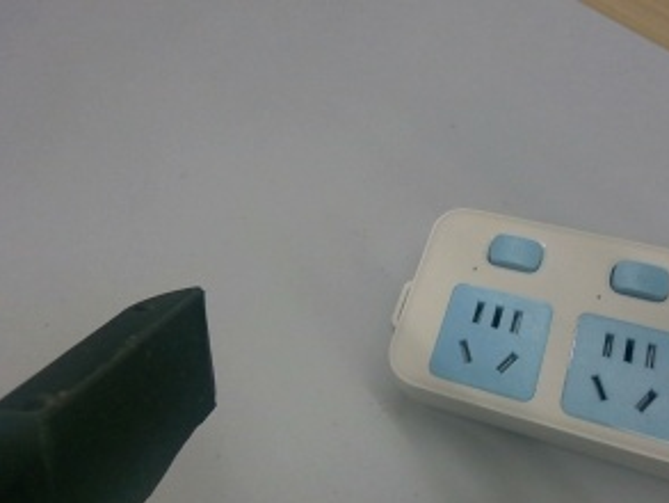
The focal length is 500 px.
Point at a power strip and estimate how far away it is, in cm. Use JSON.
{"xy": [551, 314], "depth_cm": 16.3}
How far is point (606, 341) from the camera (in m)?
0.158
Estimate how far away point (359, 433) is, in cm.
18.2
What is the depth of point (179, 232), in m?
0.237
